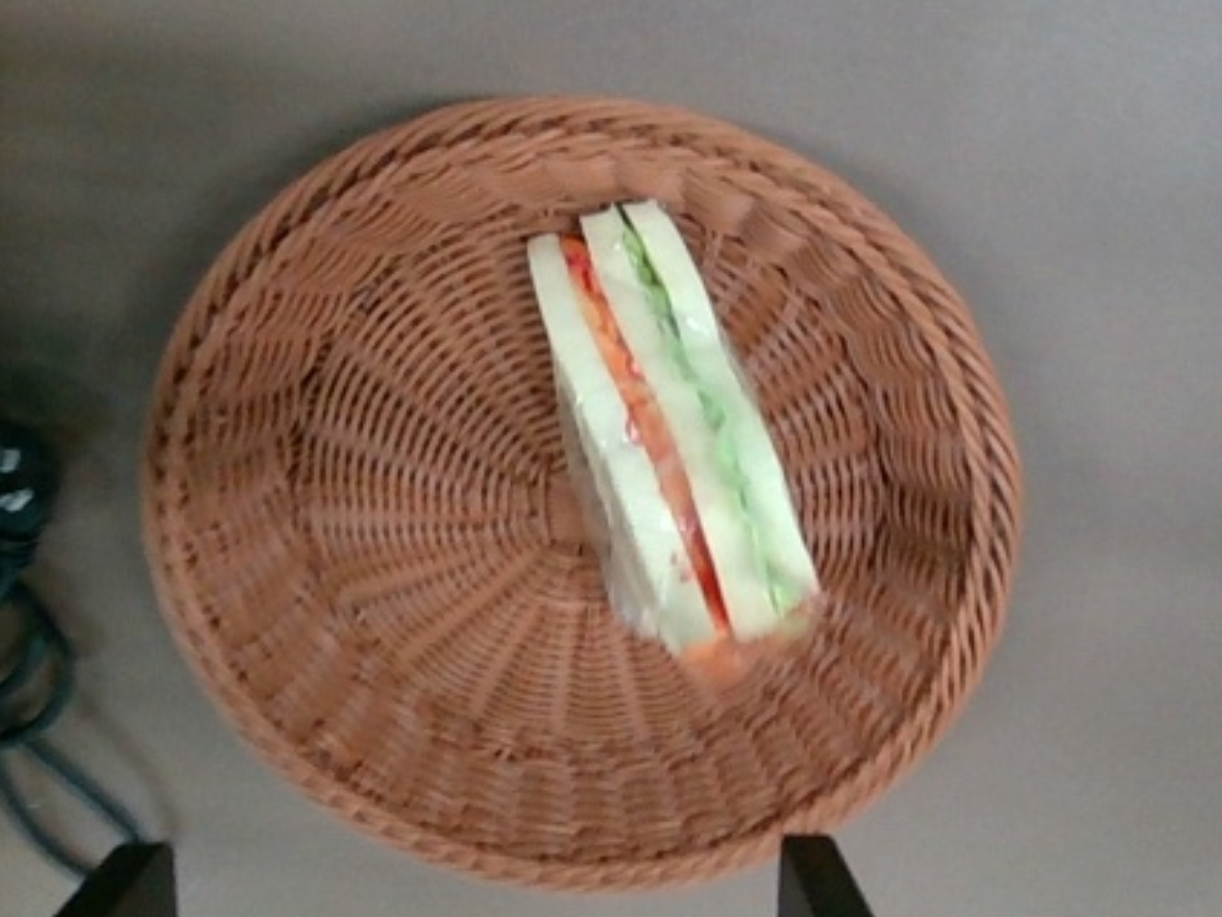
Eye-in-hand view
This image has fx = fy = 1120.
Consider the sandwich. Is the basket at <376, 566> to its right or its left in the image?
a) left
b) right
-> a
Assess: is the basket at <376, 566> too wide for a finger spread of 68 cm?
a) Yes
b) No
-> b
